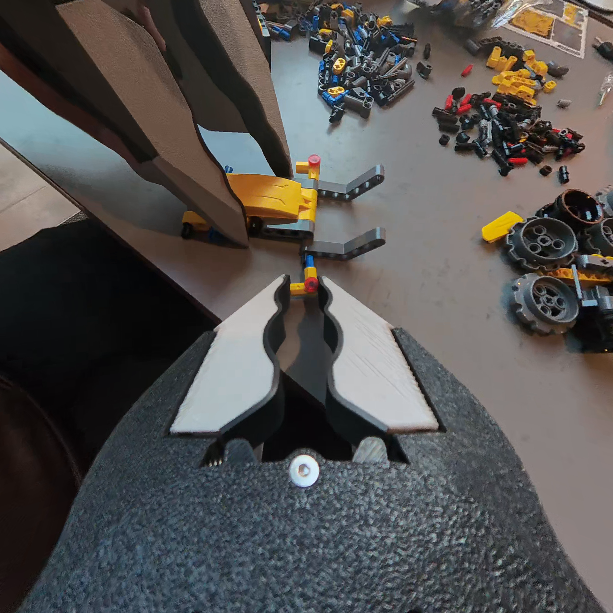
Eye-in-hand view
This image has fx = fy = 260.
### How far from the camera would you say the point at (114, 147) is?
11.4 cm

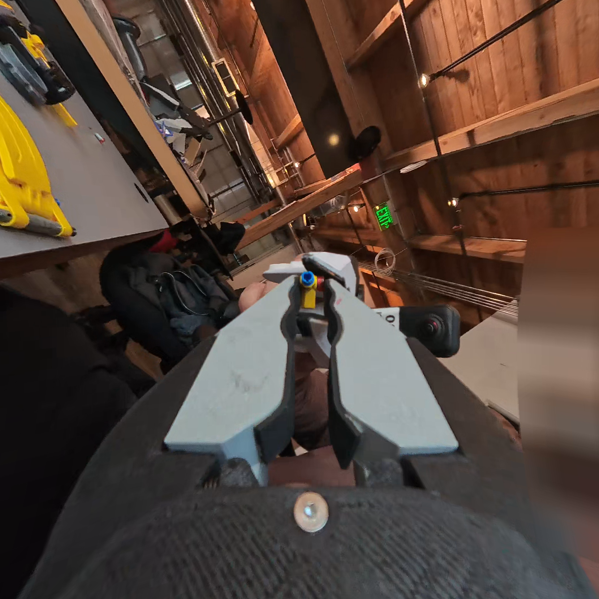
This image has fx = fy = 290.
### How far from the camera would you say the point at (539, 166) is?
238.7 cm

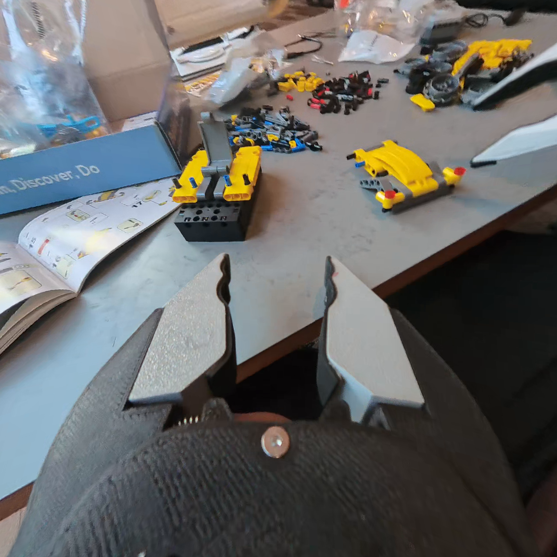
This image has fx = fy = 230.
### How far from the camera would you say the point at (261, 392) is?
21.6 cm

